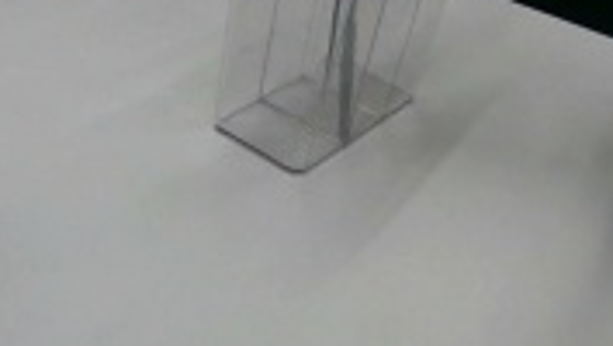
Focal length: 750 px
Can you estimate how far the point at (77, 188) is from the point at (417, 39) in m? 0.199
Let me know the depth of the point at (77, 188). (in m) 0.339
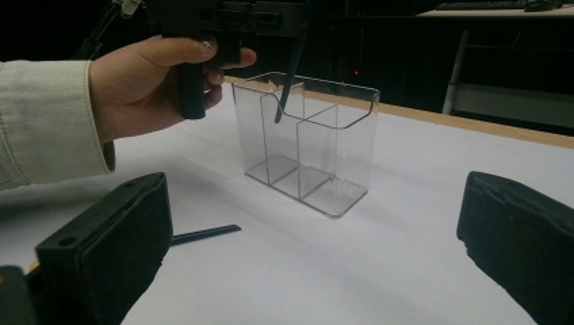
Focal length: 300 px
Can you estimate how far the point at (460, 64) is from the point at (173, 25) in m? 1.593
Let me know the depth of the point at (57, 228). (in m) 0.265
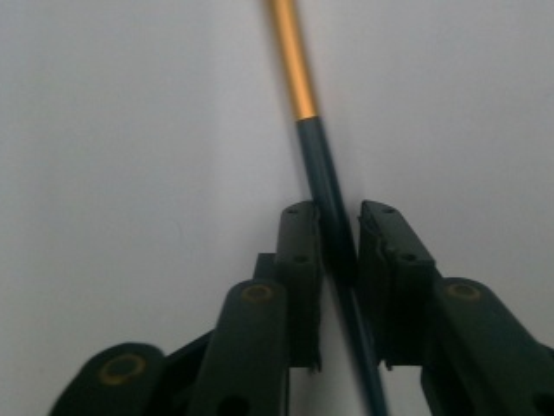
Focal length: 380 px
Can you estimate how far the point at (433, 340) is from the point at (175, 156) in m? 0.082
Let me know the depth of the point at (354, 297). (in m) 0.092
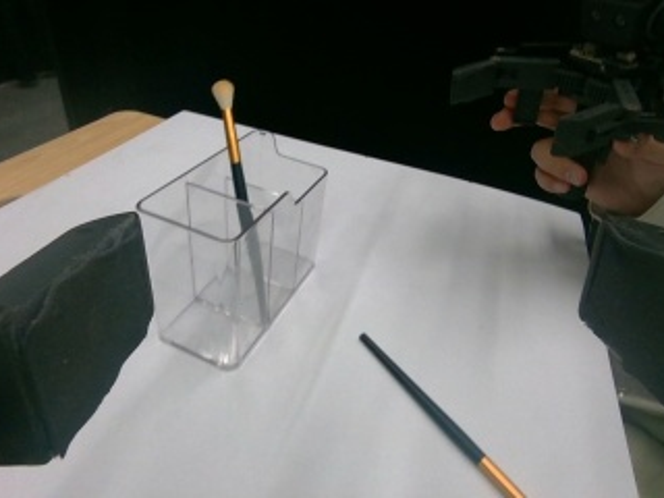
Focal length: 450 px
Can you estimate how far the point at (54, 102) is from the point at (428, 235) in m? 2.422
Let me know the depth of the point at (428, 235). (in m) 0.428
